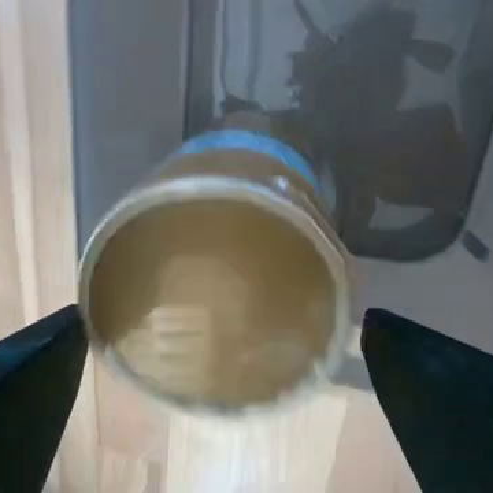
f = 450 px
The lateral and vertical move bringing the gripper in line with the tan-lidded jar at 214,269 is 0.2 inches to the left and 0.7 inches up.
